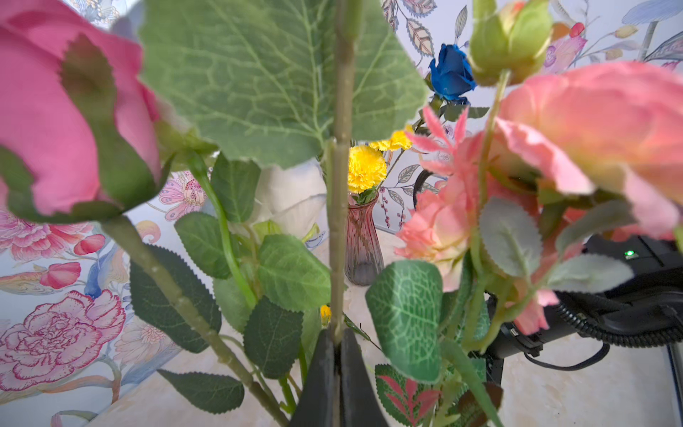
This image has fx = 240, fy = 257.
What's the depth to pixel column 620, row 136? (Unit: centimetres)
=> 6.1 centimeters
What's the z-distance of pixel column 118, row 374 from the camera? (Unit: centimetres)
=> 46.0 centimeters
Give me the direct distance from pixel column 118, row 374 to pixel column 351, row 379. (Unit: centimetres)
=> 63.3 centimeters
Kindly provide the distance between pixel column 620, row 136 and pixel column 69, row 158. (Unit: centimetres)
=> 14.3 centimeters
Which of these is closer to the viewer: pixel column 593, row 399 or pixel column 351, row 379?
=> pixel column 351, row 379
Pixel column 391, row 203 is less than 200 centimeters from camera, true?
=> yes
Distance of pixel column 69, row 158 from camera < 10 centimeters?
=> yes
